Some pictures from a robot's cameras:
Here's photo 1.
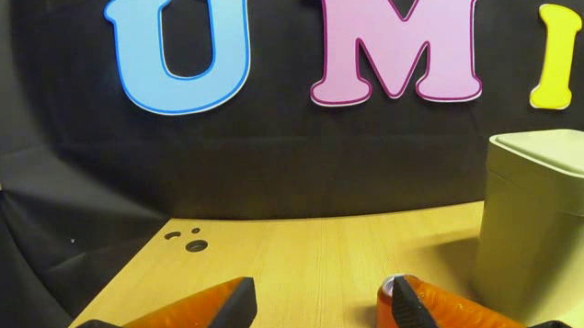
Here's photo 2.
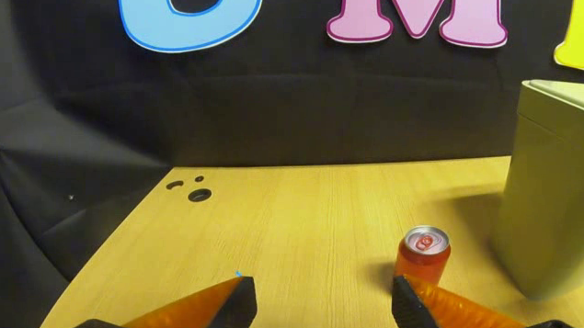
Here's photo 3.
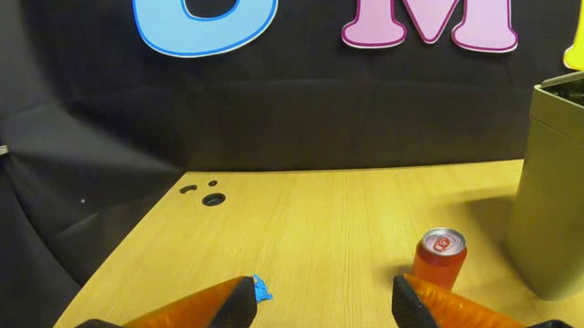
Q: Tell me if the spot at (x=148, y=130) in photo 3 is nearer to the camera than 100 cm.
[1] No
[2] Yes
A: [2]
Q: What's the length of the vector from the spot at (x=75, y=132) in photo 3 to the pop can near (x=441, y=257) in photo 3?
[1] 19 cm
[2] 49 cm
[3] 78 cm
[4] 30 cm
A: [3]
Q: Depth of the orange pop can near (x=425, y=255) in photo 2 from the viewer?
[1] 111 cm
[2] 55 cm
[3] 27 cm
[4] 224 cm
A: [3]
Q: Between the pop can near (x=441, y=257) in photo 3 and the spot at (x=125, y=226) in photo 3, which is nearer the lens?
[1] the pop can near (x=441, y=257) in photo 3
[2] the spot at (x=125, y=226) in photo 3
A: [1]
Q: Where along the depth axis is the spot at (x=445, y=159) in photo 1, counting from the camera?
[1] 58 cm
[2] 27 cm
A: [1]
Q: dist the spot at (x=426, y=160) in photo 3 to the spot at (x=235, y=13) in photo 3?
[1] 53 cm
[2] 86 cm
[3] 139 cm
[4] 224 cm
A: [1]
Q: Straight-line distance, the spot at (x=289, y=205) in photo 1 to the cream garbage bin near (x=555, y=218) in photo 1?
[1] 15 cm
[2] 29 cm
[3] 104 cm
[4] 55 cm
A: [4]
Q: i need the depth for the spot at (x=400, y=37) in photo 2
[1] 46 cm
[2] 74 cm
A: [1]
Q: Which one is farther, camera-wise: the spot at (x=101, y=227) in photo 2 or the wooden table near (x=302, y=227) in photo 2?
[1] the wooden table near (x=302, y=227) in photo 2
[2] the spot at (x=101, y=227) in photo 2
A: [2]
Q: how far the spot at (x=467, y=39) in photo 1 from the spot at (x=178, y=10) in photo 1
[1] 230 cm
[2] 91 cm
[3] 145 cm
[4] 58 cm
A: [4]
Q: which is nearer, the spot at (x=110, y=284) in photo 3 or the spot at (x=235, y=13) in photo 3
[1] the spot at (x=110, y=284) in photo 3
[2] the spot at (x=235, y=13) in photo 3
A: [1]
